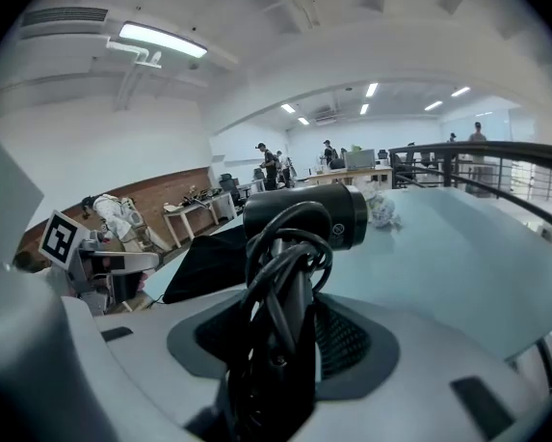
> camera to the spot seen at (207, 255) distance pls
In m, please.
~0.410m
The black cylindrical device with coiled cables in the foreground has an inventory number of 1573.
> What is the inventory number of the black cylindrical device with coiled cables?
The inventory number of the device is 1573.
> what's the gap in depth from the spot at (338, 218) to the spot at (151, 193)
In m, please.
~2.090m
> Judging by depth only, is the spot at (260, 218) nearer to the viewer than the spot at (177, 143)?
yes
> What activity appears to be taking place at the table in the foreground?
Unclear; no manipulation is evident
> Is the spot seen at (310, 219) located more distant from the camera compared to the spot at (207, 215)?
no
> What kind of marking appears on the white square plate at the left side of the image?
A black-and-white square fiducial pattern
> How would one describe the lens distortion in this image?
Strong wide-angle fisheye distortion
